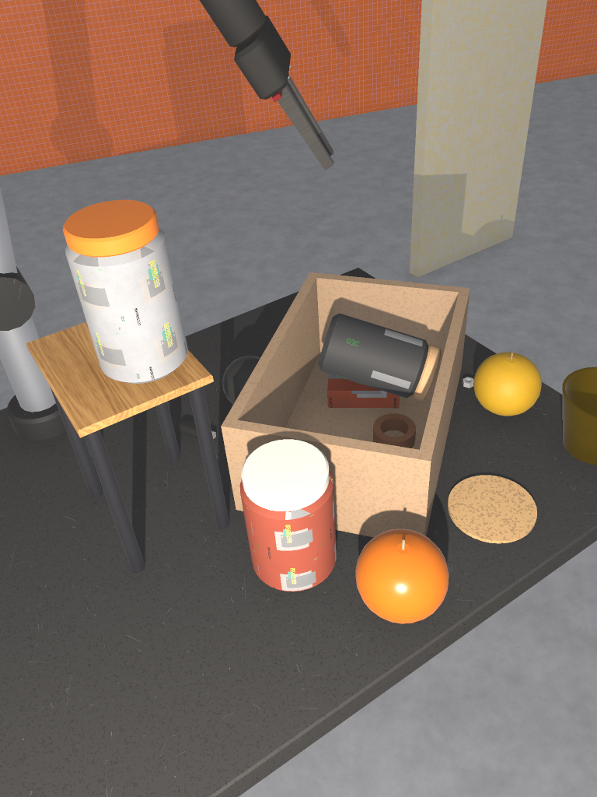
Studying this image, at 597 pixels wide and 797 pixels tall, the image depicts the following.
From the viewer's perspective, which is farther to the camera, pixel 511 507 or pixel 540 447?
pixel 540 447

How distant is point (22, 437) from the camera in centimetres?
83.8

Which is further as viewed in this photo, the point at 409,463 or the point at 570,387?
the point at 570,387

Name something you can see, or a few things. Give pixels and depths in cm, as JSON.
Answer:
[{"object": "coaster", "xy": [492, 509], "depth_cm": 70.7}]

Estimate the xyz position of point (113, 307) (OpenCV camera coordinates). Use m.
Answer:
(-0.142, -0.070, 0.528)

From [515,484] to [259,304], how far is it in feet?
5.544

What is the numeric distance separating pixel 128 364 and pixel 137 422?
0.304 m

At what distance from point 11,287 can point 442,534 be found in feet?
1.684

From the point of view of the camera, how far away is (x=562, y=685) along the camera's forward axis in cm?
125.4

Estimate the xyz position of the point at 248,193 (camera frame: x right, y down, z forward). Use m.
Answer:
(-0.223, -0.911, 3.055)

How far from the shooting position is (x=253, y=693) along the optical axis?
0.576 meters

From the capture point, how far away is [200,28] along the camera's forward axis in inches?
129.92

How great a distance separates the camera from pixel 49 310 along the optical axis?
2388 mm

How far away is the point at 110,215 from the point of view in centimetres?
52.6

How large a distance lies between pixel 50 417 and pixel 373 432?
15.11 inches

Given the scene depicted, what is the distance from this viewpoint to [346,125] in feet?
12.019

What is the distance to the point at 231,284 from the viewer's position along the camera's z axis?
2446 millimetres

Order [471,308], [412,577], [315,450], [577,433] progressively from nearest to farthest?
1. [412,577]
2. [315,450]
3. [577,433]
4. [471,308]
